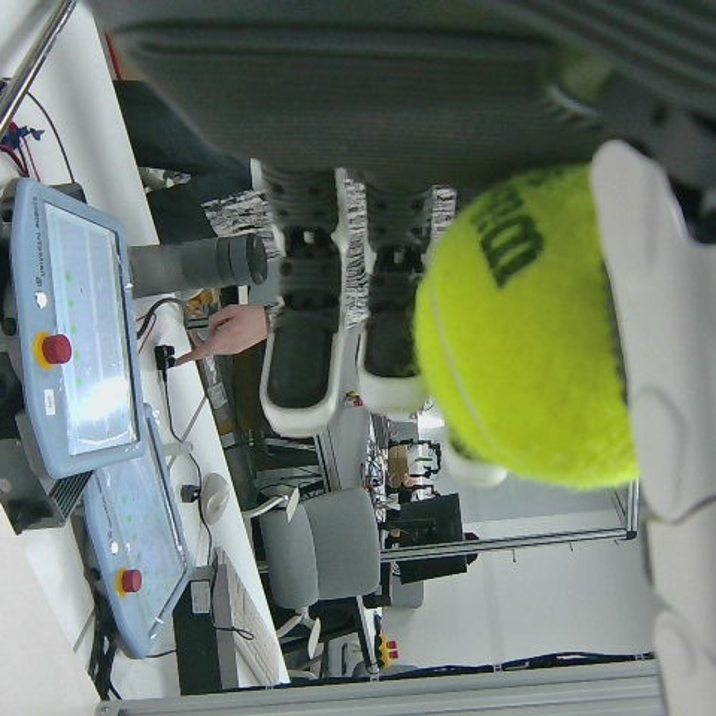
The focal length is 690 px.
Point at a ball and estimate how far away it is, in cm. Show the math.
Pixel: (522, 327)
Endpoints: (491, 188), (538, 479)
Span in the image = √((538 - 491)² + (479 - 188)²) = 295 px
Physical span ≈ 4.6 cm
Distance = focal length × physical span / span in the image = 690 × 4.6 / 295 = 10.8 cm
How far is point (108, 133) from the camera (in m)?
1.150
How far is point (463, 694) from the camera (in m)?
0.667
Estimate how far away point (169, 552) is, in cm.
104.4
